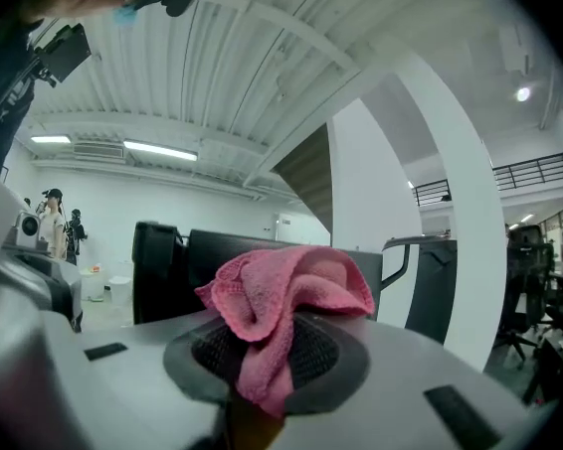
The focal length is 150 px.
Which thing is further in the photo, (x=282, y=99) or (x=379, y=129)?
(x=379, y=129)

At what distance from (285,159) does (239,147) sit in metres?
0.80

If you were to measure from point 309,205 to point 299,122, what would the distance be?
169.7 centimetres

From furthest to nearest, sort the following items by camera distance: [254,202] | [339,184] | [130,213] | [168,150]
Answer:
[254,202] > [130,213] > [168,150] > [339,184]

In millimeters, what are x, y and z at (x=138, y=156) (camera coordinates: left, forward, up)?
(2957, 2197, 1492)

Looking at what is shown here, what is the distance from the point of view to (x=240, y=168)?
9.388 feet

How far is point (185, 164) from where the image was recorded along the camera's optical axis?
2.72 m

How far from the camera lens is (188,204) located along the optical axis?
297.0 cm

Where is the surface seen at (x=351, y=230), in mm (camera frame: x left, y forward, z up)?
(-616, 1272, -50)

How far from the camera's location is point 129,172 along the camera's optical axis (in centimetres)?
206.0

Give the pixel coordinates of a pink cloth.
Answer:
[283,291]

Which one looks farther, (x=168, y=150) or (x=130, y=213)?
(x=130, y=213)

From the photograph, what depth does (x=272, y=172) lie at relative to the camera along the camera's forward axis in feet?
8.93

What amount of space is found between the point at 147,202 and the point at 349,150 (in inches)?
147.77

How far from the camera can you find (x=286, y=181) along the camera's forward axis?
9.230 ft

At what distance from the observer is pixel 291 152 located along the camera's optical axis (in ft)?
7.44

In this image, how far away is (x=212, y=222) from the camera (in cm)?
320.6

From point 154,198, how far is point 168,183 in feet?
1.49
